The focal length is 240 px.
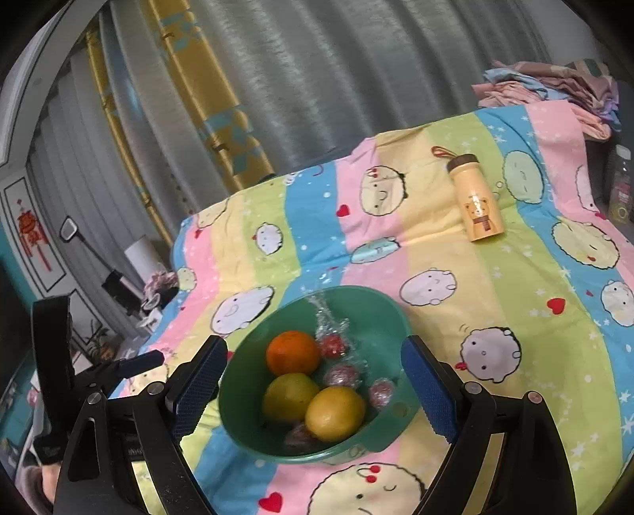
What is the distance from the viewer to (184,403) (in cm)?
6.8

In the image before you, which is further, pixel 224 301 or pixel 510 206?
pixel 224 301

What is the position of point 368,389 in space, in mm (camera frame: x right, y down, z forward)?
(52, 116, 215)

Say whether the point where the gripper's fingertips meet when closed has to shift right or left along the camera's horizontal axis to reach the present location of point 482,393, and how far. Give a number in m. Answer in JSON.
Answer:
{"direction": "right", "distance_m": 0.059}

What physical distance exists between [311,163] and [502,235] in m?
0.45

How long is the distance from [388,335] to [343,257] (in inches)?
10.82

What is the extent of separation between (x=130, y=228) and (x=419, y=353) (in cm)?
159.8

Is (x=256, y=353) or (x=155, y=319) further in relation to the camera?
(x=155, y=319)

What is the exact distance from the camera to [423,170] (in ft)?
1.29

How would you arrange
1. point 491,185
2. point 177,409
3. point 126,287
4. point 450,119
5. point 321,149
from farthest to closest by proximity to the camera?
point 126,287
point 321,149
point 450,119
point 491,185
point 177,409

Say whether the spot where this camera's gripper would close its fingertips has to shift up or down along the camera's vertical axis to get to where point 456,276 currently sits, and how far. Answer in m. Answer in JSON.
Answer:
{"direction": "up", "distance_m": 0.028}

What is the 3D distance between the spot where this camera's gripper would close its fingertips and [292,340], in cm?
15.5

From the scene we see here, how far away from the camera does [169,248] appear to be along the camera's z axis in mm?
1212

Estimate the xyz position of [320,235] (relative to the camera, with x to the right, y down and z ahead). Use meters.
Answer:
(0.012, -0.074, 0.514)

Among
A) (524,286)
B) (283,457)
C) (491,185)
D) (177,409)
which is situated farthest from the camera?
(491,185)

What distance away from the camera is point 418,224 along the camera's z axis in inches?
16.83

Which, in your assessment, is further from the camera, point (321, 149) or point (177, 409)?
point (321, 149)

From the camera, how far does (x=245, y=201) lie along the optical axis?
1.910 ft

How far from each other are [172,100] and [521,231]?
1.33 meters

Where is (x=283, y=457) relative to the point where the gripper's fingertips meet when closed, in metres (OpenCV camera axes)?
(-0.023, 0.096, 0.006)

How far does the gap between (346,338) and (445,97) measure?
91.1 centimetres

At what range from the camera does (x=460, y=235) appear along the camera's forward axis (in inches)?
15.04

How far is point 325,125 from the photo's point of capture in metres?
0.78

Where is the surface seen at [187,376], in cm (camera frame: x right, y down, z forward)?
(-4.8, 4.0, 7.7)

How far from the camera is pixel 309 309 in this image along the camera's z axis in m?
0.31

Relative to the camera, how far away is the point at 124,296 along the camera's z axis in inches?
45.39

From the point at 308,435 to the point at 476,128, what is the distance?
562mm
